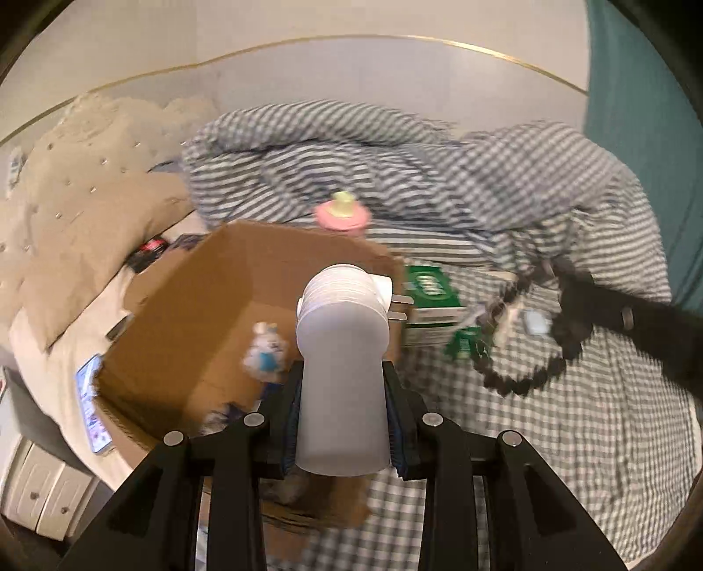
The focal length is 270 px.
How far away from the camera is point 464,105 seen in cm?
89.2

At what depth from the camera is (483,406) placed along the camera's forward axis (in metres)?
0.302

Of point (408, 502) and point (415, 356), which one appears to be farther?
point (415, 356)

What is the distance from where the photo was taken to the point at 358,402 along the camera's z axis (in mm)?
86

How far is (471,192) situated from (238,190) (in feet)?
1.454

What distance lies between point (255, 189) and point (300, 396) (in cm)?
52.0

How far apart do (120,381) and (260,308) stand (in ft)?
0.820

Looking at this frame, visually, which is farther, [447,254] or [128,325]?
[447,254]

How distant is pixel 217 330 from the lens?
13.29 inches

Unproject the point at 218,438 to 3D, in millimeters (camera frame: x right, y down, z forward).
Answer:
(-38, 43, 70)

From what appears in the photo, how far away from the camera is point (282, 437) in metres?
0.071

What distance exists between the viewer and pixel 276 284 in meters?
0.383

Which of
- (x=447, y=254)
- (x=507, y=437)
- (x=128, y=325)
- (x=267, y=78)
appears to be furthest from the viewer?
(x=267, y=78)

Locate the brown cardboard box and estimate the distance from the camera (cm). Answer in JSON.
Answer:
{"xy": [211, 307], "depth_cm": 31.8}

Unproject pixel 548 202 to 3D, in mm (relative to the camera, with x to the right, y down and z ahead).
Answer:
(375, -178, 362)

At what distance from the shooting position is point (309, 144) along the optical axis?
0.469m

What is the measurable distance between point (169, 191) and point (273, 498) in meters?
0.782

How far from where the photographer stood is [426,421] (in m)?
0.076
